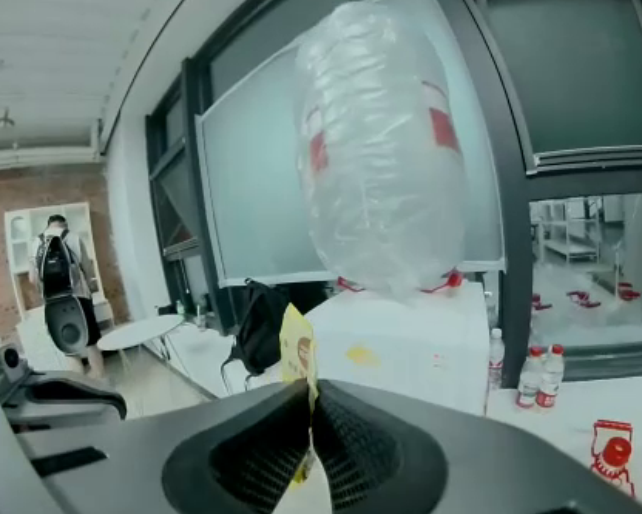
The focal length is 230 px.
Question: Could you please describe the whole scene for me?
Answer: A gripper in the foreground is holding a thin yellow and white item in a bright indoor room. Beyond it, a large clear plastic bundle with red markings rests on a white box, with small red-capped bottles to the right and dark-framed windows behind. On the left, a person with a black backpack stands facing away, near white shelves and a round white table.

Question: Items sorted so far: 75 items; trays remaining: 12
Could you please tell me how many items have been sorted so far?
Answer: 75 items

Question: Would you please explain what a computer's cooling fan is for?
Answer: It moves air through the computer to carry heat away from its parts.

Question: Range to the spot at <292, 270>? Tell me briefly.
Answer: Looks like 4.3 ft.

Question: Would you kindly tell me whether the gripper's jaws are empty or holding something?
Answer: They are holding something.

Question: What depth does the camera see the packet near <297, 340> at? Answer in a sentence.
Answer: That's 0.4 ft.

Question: closest to cam between the spot at <153, 346> and the spot at <459, 301>? Tell me briefly.
Answer: Closer: the spot at <459, 301>

Question: Distance from camera to the spot at <142, 190> minus distance to the spot at <199, 131>: what is it? Tell me briefly.
Answer: by 1.7 ft

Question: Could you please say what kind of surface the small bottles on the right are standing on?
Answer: A flat white surface

